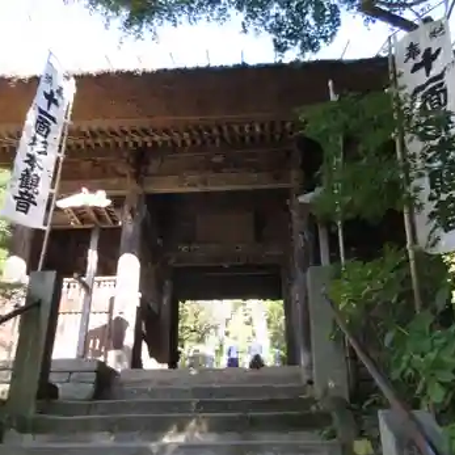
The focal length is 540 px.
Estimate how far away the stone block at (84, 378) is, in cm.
544.9
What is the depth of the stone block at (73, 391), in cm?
527.3
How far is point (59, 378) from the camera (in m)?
5.371
